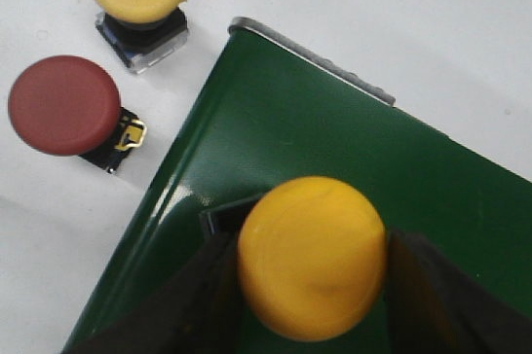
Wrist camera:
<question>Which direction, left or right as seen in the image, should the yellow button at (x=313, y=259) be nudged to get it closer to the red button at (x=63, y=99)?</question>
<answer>left</answer>
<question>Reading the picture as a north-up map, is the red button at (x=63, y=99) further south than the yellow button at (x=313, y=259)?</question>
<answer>no</answer>
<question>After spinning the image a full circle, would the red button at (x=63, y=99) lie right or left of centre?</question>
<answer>left</answer>
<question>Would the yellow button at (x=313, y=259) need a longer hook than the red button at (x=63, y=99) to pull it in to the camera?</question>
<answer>no</answer>
